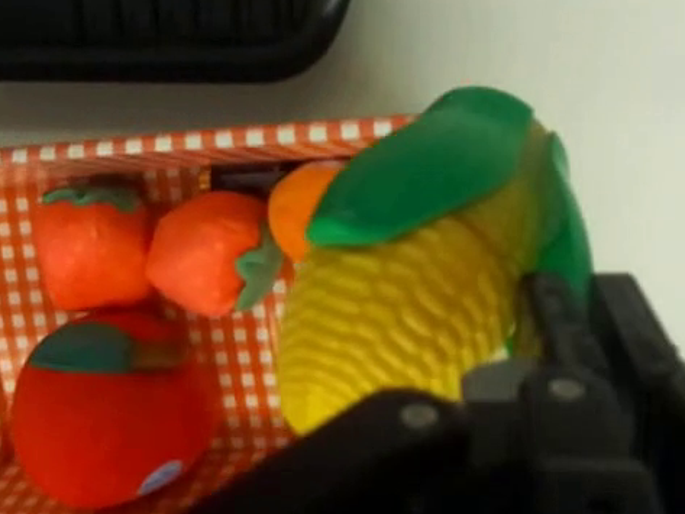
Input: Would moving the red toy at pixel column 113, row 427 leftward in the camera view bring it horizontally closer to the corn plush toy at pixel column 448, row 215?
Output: no
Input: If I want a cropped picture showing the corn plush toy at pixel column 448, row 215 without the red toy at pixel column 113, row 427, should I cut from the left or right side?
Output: left
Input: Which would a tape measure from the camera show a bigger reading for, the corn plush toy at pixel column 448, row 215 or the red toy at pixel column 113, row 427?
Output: the red toy
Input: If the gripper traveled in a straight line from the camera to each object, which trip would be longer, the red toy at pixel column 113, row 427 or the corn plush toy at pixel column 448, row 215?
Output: the red toy
